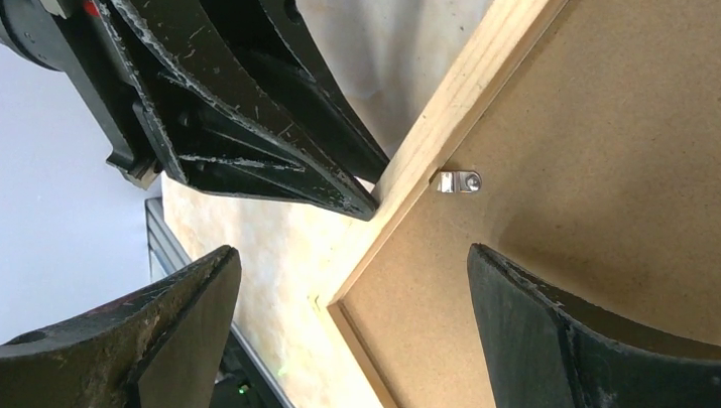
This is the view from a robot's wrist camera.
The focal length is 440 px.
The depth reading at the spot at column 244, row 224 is 13.5 inches.
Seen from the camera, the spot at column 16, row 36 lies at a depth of 5.8 inches.
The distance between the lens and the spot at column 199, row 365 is 4.4 inches.
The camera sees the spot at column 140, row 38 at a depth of 4.4 inches.
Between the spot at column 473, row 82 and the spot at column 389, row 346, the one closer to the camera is the spot at column 473, row 82.
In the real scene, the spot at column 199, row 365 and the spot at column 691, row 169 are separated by 5.2 inches, point to point.
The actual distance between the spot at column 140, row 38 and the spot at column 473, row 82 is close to 3.7 inches.
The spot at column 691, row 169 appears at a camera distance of 4.1 inches.
